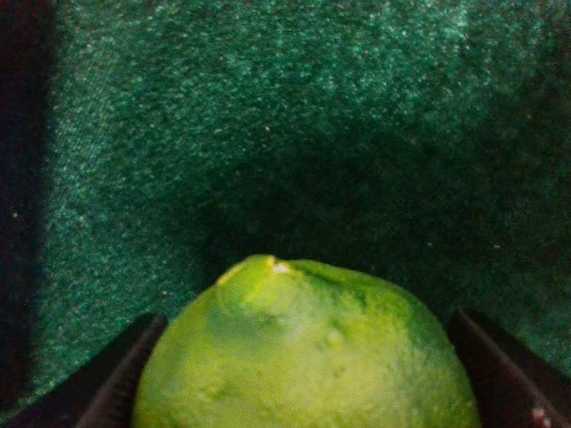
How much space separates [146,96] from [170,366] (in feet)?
0.21

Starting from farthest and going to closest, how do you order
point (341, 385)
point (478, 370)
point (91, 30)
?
point (91, 30), point (478, 370), point (341, 385)

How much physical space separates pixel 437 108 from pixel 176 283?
7.6 centimetres

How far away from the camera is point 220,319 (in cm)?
8.7

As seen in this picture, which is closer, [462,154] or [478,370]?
[478,370]

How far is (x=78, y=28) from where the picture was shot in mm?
121

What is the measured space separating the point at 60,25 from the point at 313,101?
0.191 feet

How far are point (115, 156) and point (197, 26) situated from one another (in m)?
0.04

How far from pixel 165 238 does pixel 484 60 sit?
84mm

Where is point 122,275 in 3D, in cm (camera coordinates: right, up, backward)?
(-4.1, -1.6, -13.7)

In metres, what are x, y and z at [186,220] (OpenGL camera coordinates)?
(-0.024, -0.002, -0.133)

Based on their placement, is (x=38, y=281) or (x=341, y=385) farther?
(x=38, y=281)

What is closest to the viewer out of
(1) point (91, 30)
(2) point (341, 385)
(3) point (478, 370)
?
(2) point (341, 385)

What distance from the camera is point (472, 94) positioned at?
0.12m

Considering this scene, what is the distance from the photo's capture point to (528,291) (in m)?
0.14

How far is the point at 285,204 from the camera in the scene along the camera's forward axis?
0.428 ft

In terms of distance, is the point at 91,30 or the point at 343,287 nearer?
the point at 343,287

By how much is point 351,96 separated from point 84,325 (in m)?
0.09

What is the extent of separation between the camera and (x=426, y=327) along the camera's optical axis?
3.60 inches

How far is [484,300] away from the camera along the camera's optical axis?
0.14 m

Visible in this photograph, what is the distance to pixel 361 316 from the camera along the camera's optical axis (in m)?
0.09

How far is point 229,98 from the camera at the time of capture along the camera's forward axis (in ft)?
0.41

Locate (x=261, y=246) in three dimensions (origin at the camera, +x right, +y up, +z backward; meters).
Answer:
(-0.006, -0.009, -0.134)
